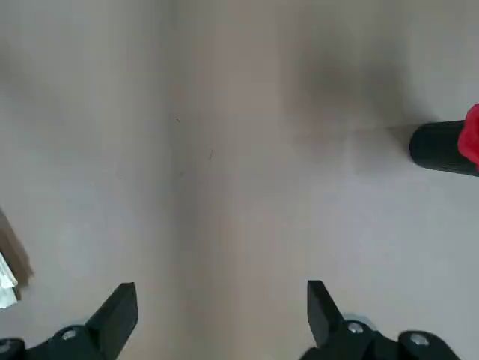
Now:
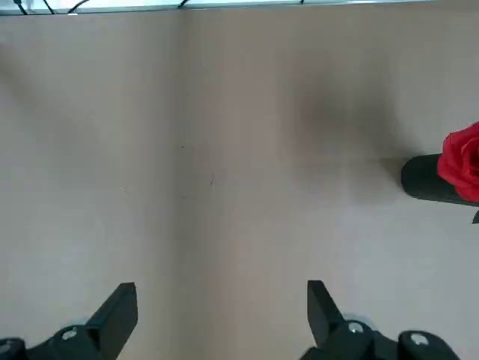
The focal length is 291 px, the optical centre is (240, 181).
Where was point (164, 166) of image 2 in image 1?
[158, 142]
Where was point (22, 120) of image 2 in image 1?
[1, 98]
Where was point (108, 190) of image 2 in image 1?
[101, 170]
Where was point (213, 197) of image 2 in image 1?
[212, 174]
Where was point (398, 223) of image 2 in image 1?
[405, 195]
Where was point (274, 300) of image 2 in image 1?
[278, 275]
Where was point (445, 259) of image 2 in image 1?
[452, 230]
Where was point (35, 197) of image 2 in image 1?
[26, 180]
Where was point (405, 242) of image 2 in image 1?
[412, 214]
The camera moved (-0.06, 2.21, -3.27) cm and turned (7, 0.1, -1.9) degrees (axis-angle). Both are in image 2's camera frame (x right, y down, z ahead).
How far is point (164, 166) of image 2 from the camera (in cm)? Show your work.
Match in image 1: (158, 142)
Lens distortion: small
With the camera's turn undone = (158, 142) rotated by (-7, -0.1, 1.9) degrees = (159, 175)
Shift in y = 175 - 166 = 9 px, too small to triangulate
Estimated depth ≈ 64.0 cm
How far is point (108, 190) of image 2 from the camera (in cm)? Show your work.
Match in image 1: (101, 170)
Lens distortion: small
With the camera's turn undone = (101, 170) rotated by (-7, -0.1, 1.9) degrees = (100, 201)
Shift in y = 201 - 190 = 11 px
Pixels from centre = 201 - 181 = 20 px
Depth = (focal length * move down - pixels from centre * move ahead) / shift = (291 * 2.21 - 20 * (-3.27)) / 11 = (643.11 - (-65.4)) / 11 = 708.51 / 11 = 64.4 cm
